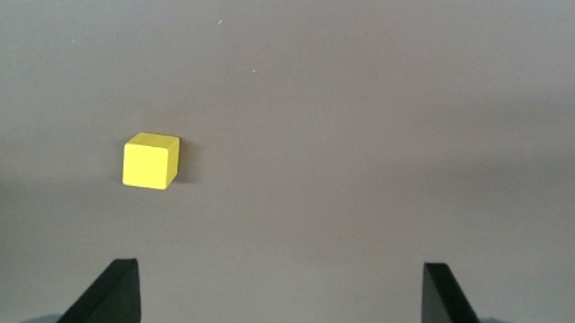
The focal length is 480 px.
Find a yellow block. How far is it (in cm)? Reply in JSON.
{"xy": [149, 154], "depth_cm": 53.4}
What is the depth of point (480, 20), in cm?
55.7
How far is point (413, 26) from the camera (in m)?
0.558
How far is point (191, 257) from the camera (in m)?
0.613
